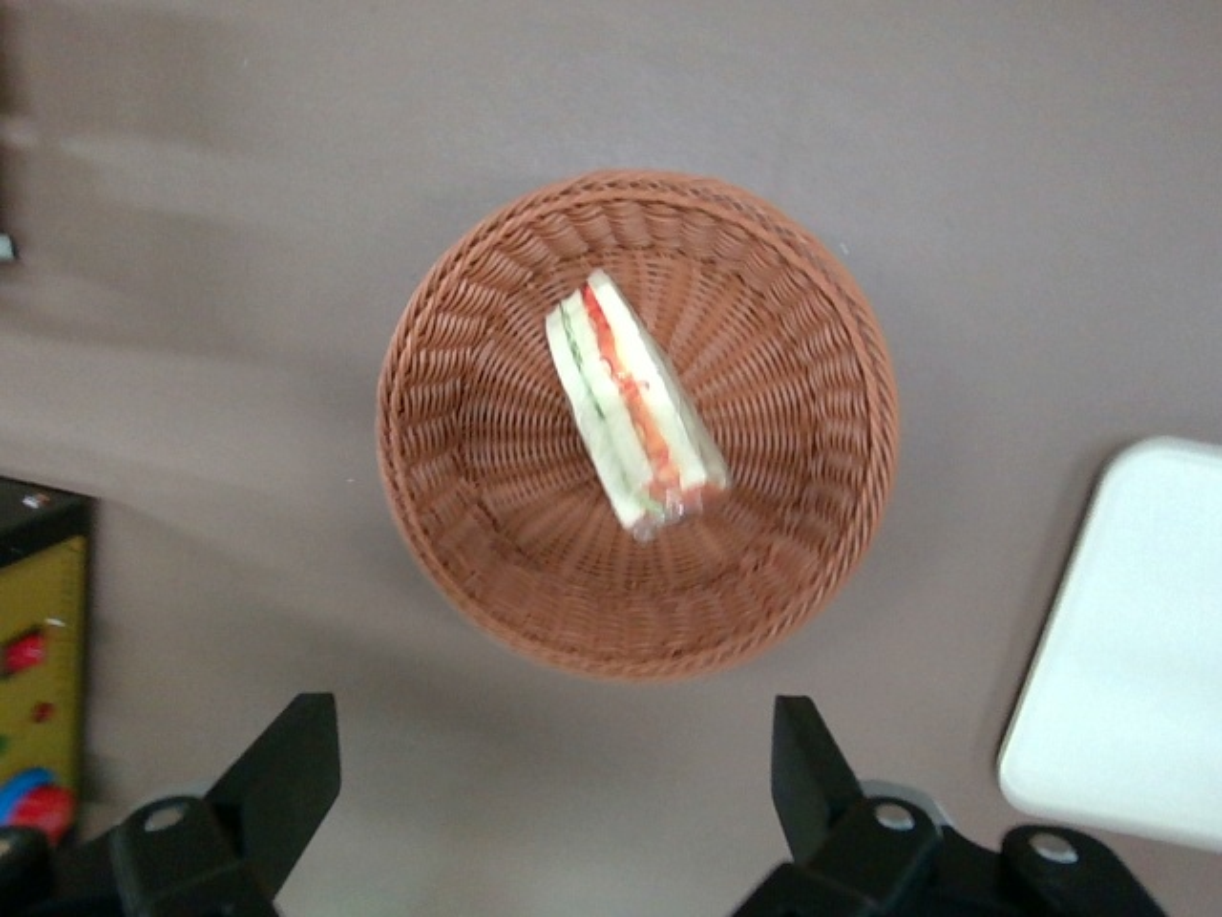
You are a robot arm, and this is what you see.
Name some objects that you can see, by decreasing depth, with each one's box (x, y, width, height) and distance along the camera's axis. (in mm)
- white plastic tray: [999, 437, 223, 413], 501 mm
- brown wicker basket: [378, 170, 519, 510], 470 mm
- yellow black box: [0, 478, 94, 363], 457 mm
- wrapped sandwich: [546, 271, 183, 270], 348 mm

